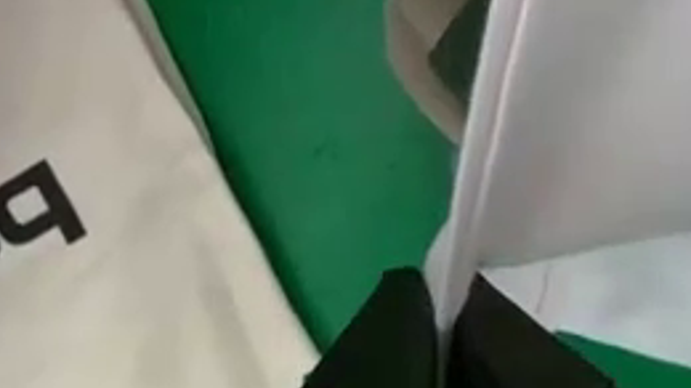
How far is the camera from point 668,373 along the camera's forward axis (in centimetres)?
23.3

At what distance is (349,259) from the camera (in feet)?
0.83

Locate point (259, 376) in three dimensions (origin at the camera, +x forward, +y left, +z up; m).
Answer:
(0.253, 0.025, -0.053)

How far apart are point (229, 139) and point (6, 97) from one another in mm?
75

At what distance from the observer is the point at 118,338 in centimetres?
26.5

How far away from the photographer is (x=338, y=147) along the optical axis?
250 millimetres

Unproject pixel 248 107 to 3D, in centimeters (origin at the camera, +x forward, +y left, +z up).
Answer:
(25.5, 2.9, 2.6)

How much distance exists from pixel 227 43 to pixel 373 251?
0.07 metres

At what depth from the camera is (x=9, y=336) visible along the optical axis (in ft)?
0.90

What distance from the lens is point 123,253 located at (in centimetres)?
26.3

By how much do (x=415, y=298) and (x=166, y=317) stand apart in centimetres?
17.7

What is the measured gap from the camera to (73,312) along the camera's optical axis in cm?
26.9

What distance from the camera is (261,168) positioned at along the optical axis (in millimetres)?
256

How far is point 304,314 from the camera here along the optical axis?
0.840ft

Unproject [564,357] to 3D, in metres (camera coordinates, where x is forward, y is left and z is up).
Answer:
(0.081, -0.020, -0.015)

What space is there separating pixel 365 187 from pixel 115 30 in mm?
90

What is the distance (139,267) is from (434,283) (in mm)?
179
